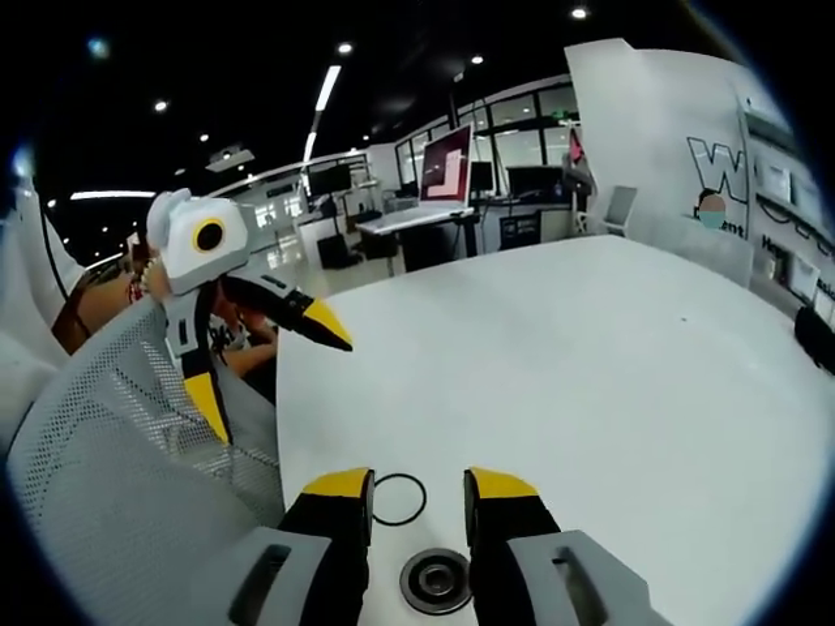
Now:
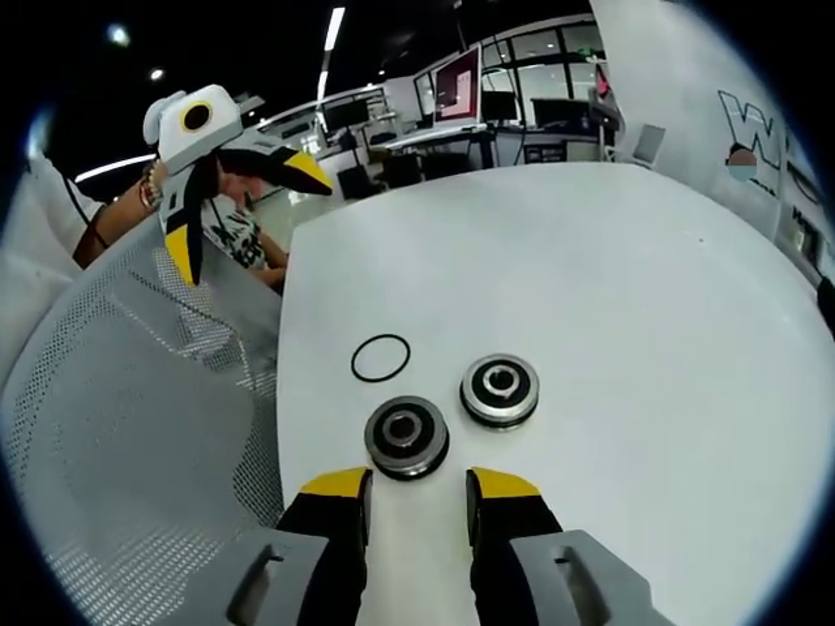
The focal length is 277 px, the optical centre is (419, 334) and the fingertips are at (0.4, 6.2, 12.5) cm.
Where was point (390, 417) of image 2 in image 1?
[424, 570]
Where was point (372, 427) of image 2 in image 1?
[407, 577]
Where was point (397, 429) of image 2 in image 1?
[432, 581]
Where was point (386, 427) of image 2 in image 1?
[422, 579]
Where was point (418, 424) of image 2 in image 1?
[449, 574]
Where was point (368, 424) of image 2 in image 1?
[402, 576]
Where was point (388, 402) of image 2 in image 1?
[416, 555]
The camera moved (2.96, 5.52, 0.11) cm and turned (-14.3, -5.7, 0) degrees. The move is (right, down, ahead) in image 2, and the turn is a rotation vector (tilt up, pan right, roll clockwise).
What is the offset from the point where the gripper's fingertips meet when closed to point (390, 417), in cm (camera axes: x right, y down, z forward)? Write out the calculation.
In image 1: (424, 570)
Lens distortion: significant, but it mostly cancels in the depth
Without the rotation = (424, 570) rotated by (14.3, 5.7, 0) degrees = (449, 471)
Shift in x = 449 - 390 = 59 px
Pixels from centre = 449 - 419 = 30 px
Depth = (focal length · move right - pixels from centre · move ahead) / shift = (277 · 2.96 - 30 · 0.11) / 59 = (819.92 - 3.3) / 59 = 816.62 / 59 = 13.8 cm
Right of the camera ≈ -1.5 cm
Down from the camera ≈ 4.3 cm
From the fingertips = (right, down, depth) - fingertips = (-1.5, 4.3, 13.8) - (0.4, 6.2, 12.5) = (-1.9, -1.9, 1.3) cm
Between the fingers? no
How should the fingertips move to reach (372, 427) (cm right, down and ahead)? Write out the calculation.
In image 1: (407, 577)
Lens distortion: significant, but it mostly cancels in the depth
Without the rotation = (407, 577) rotated by (14.3, 5.7, 0) degrees = (434, 475)
Shift in x = 434 - 372 = 62 px
Pixels from centre = 434 - 419 = 15 px
Depth = (focal length · move right - pixels from centre · move ahead) / shift = (277 · 2.96 - 15 · 0.11) / 62 = (819.92 - 1.65) / 62 = 818.27 / 62 = 13.2 cm
Right of the camera ≈ -2.4 cm
Down from the camera ≈ 4.7 cm
From the fingertips = (right, down, depth) - fingertips = (-2.4, 4.7, 13.2) - (0.4, 6.2, 12.5) = (-2.8, -1.5, 0.7) cm
Between the fingers? maybe
